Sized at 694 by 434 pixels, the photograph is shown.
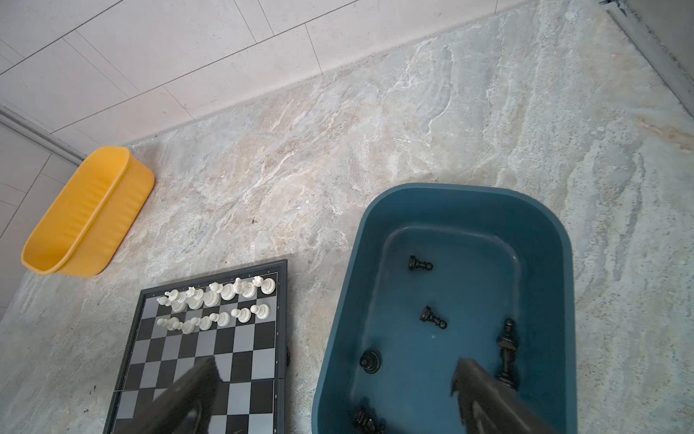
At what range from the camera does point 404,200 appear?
257 mm

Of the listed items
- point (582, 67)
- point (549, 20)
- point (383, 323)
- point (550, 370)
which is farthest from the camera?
point (549, 20)

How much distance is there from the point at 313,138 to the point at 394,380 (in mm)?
345

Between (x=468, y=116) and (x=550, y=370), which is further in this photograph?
(x=468, y=116)

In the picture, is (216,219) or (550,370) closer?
(550,370)

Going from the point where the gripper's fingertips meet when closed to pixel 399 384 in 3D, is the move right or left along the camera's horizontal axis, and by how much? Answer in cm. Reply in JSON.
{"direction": "right", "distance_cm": 6.4}

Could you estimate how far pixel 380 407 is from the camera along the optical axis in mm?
234

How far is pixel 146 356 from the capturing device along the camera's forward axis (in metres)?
0.323

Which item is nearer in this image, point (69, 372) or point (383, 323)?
point (383, 323)

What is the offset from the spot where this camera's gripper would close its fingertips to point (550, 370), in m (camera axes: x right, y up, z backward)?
(0.155, -0.040, -0.077)

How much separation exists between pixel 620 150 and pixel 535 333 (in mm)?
214

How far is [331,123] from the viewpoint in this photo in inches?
16.18

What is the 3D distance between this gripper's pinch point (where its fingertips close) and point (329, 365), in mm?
124

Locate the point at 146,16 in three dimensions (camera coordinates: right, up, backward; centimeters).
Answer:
(-32.4, 35.1, -41.9)

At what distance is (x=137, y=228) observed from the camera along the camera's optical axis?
18.56 inches

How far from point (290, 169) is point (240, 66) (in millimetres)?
262

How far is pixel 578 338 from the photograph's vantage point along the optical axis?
0.686 feet

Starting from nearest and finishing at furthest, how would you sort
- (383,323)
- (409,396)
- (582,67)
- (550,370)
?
(550,370), (409,396), (383,323), (582,67)

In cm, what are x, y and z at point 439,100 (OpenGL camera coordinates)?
(15.4, 18.2, -35.5)

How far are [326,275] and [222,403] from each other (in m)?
0.172

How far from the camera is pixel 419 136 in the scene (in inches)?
13.48

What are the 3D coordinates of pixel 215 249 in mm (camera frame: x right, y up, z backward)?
(-188, -22, -385)

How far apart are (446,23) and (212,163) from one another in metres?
0.485

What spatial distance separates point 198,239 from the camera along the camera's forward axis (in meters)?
0.405

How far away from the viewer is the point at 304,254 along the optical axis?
0.328 metres

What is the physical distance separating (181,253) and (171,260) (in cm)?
2.1

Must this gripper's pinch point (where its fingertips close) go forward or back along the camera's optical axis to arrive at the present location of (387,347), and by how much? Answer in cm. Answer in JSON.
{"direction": "forward", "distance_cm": 15.7}
